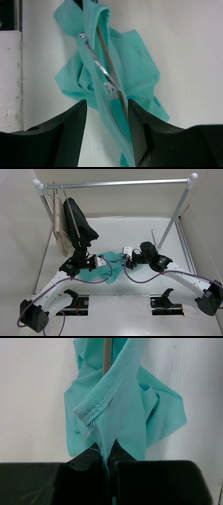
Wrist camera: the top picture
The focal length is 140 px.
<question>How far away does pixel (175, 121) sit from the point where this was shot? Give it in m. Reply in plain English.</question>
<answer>Pixel (175, 121) appears at a camera distance of 0.353 m.</answer>
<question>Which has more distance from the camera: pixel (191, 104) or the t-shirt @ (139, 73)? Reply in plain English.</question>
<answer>In this photo, of the t-shirt @ (139, 73) and pixel (191, 104), the more distant one is pixel (191, 104).</answer>
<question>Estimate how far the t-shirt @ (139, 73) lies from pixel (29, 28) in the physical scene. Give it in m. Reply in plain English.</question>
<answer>As the crow flies, pixel (29, 28) to the t-shirt @ (139, 73) is 0.297 m.</answer>
